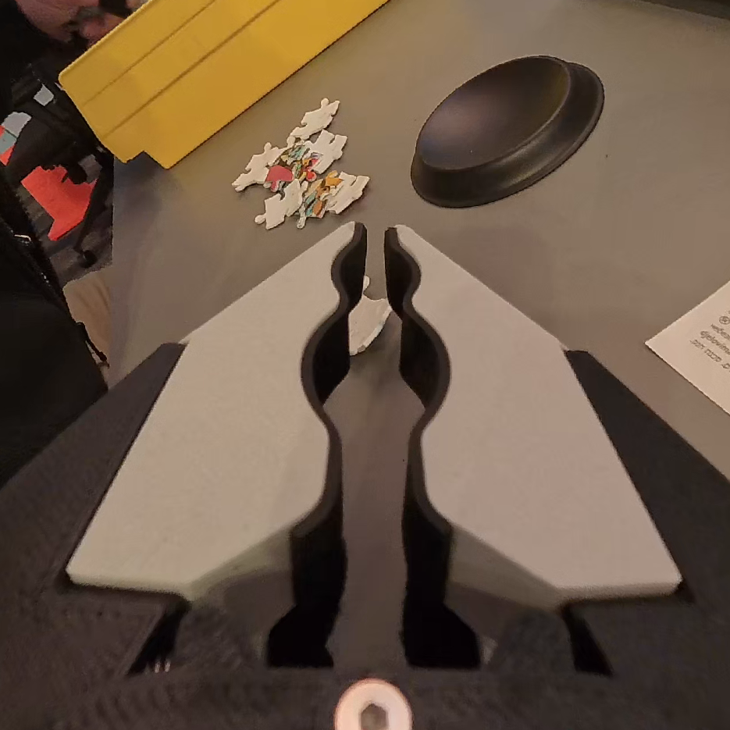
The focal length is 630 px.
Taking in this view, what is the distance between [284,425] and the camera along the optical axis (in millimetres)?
83

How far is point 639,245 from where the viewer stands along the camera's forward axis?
199 mm

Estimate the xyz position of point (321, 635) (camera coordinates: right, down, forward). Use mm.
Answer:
(-12, 74, 188)

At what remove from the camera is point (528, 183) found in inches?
9.55

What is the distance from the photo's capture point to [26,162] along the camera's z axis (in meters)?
2.27

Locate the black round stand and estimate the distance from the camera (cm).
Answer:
[507,133], 25.0 cm

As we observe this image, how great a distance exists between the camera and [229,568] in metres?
0.07

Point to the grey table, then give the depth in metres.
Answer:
(678, 272), 0.185 metres

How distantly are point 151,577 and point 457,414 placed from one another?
4.1cm

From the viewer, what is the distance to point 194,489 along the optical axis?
7.5 cm

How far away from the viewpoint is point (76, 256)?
8.980ft

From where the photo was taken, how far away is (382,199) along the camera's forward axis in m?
0.30

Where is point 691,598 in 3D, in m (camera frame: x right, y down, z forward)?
(0.033, 0.023, 0.066)
